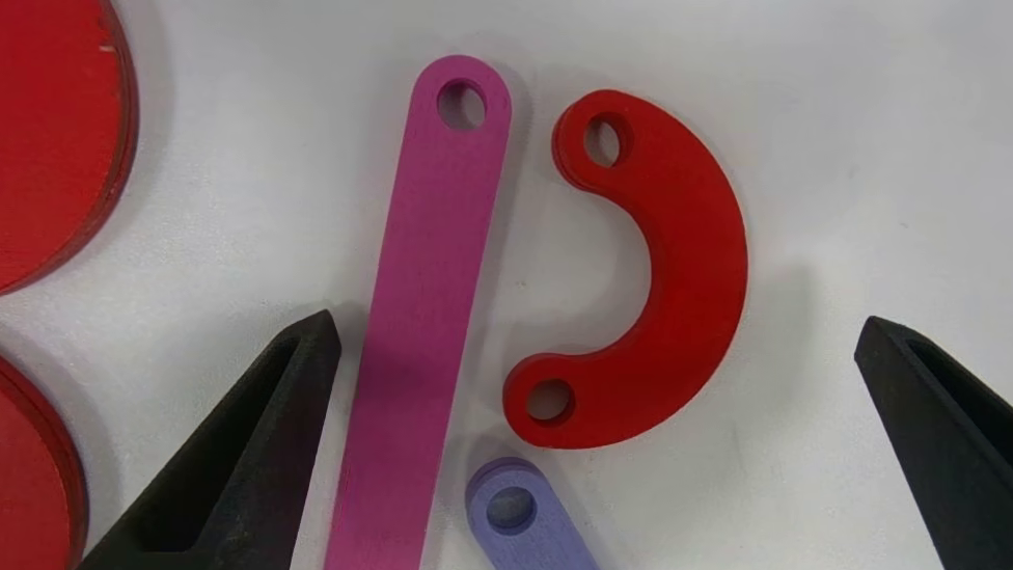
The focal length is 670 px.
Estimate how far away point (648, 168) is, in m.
0.129
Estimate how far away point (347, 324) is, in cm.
12.7
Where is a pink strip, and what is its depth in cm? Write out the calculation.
Location: (449, 167)
Opposite edges: (358, 382), (451, 401)
Apparent span = √((451 − 358)² + (401 − 382)²) = 95 px
Physical span ≈ 1.8 cm
Distance = focal length × physical span / apparent span = 670 × 1.8 / 95 = 12.7 cm
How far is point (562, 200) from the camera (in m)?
0.133
